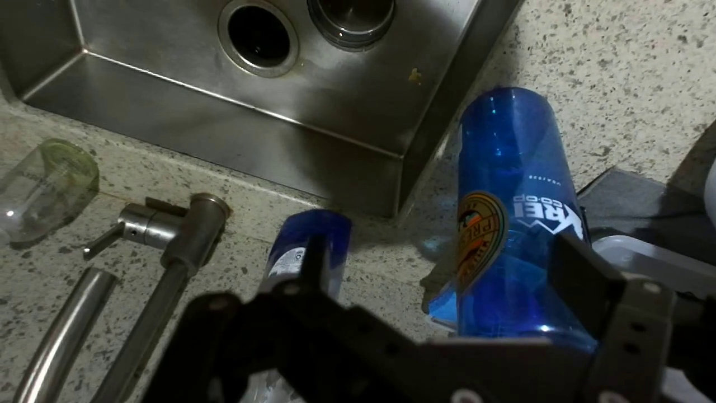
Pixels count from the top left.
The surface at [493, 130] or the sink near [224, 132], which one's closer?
The surface at [493, 130]
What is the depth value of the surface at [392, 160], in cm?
66.9 cm
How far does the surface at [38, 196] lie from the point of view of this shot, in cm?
50.7 cm
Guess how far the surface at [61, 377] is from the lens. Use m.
0.268 m
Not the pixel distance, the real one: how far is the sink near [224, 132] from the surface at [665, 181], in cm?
55.9 cm
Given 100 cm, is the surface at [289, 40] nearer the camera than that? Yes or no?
Yes
